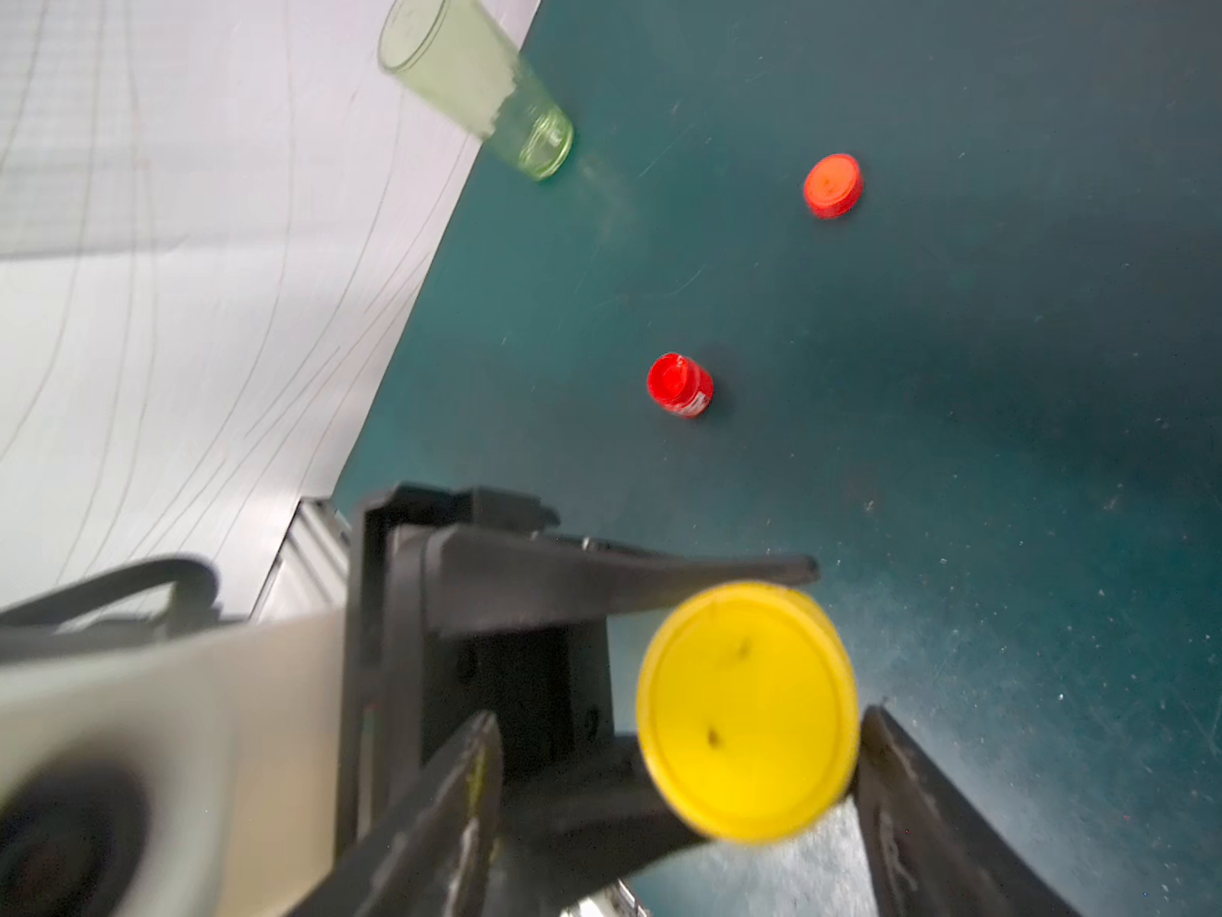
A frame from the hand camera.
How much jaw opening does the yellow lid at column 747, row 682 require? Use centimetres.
Approx. 3.4 centimetres
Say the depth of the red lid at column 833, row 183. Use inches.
Approx. 12.6 inches
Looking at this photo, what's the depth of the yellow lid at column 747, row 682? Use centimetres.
Approx. 8.0 centimetres
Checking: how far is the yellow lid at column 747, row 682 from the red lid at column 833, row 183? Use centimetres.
Approx. 31.9 centimetres
